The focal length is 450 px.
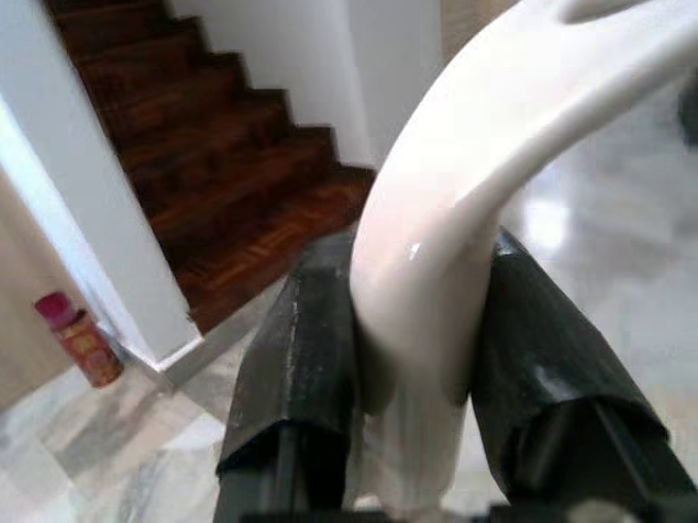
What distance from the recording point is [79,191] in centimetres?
96.5

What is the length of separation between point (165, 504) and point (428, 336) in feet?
3.67

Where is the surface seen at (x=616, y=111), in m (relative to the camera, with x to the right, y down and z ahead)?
(0.047, -0.027, 0.078)

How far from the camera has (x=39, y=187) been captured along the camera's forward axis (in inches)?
39.04

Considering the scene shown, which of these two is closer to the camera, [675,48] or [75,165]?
[675,48]

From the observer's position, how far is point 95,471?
1081mm

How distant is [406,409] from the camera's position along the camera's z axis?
73 millimetres

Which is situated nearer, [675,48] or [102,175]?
[675,48]

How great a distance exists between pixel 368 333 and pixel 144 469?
1.20m

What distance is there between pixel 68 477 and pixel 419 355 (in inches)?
52.38

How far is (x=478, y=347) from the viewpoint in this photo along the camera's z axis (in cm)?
6.8

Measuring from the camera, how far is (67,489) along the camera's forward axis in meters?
1.06

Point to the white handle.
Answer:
(438,249)

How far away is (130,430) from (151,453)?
126 mm

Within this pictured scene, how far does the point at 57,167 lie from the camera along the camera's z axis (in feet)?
3.05

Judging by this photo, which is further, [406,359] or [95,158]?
[95,158]

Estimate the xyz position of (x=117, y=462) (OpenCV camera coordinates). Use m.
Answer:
(-0.565, 0.489, 1.091)

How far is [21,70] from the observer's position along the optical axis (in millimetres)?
857
